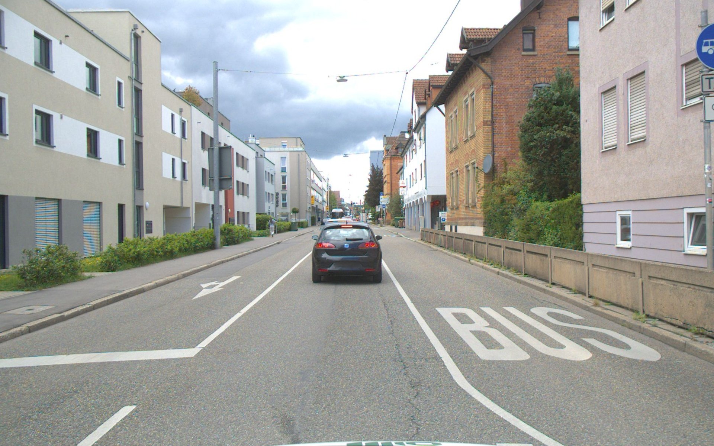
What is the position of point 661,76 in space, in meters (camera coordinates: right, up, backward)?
(5.93, 2.71, -11.93)

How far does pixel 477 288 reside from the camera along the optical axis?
1340 cm

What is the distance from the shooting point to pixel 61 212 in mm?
24618

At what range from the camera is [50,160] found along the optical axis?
23595 millimetres

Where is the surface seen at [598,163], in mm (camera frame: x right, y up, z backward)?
(5915, 1328, -15050)

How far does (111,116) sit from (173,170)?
10395mm

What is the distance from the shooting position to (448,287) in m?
13.6

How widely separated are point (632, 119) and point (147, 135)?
1122 inches

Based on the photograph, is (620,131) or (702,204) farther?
(620,131)

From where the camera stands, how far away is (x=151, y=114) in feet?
117

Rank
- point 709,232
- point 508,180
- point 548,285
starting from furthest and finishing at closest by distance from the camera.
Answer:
point 508,180 > point 548,285 > point 709,232

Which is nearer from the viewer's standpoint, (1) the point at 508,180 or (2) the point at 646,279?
(2) the point at 646,279

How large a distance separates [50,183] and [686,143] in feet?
72.5

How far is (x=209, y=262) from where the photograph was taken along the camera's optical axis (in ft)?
69.4

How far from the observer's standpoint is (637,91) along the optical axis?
13.0 m

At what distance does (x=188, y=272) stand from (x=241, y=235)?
19.4m

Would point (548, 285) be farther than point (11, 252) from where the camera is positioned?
No

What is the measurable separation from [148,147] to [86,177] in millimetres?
8580

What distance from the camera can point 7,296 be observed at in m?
12.5

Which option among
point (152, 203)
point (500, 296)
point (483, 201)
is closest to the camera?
point (500, 296)

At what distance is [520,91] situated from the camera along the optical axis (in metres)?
27.9

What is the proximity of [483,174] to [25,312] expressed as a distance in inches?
844

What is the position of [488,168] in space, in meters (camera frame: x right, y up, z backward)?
(5.73, 2.20, -27.36)
